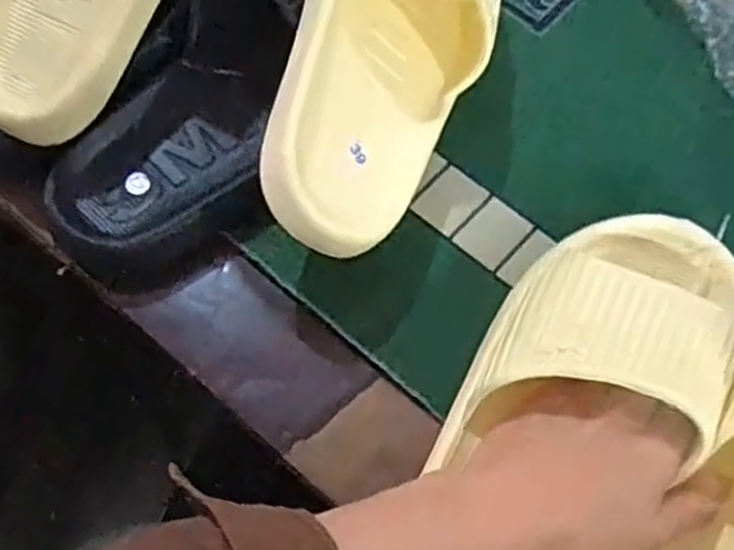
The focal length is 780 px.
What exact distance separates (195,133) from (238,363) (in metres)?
0.13

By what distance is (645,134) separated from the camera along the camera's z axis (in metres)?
0.49

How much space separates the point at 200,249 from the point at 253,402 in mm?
90

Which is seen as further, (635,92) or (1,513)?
(1,513)

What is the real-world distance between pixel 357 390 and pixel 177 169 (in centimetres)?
15.6

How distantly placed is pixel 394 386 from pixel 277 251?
99 mm

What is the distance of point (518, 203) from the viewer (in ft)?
1.53

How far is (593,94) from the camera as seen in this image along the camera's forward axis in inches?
19.88

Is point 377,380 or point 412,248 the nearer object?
point 377,380

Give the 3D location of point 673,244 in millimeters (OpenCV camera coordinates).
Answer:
(154, -12, 425)

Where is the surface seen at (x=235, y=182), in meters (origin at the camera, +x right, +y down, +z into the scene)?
(-0.073, -0.048, 0.436)

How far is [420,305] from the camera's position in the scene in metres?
0.43

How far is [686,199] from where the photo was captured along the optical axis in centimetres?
47.2

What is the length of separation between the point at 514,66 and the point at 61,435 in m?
0.44

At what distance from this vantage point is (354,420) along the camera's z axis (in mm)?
394

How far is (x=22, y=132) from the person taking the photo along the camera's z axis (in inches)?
15.75

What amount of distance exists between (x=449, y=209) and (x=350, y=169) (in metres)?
0.08

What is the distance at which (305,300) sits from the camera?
424 mm

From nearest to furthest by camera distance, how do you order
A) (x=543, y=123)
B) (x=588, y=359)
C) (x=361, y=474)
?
(x=588, y=359), (x=361, y=474), (x=543, y=123)

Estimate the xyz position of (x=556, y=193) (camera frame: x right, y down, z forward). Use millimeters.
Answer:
(105, -43, 471)

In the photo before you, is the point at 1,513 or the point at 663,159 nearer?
the point at 663,159

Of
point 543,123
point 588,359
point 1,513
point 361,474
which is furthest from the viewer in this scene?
point 1,513

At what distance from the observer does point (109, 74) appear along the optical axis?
41.1cm
